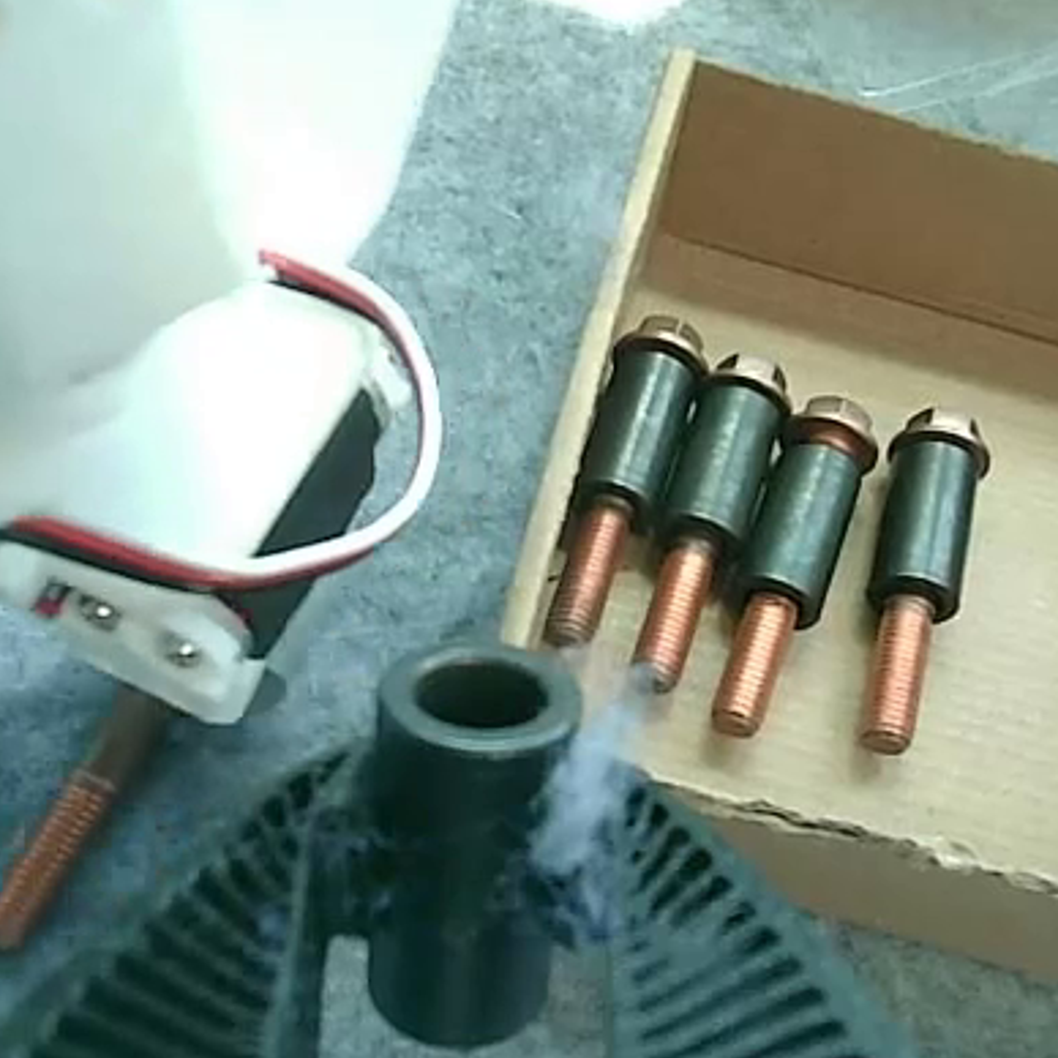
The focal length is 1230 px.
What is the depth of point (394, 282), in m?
0.276
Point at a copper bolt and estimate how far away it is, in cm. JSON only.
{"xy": [906, 617], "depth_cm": 23.8}
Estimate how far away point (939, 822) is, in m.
0.230
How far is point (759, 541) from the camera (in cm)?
23.9
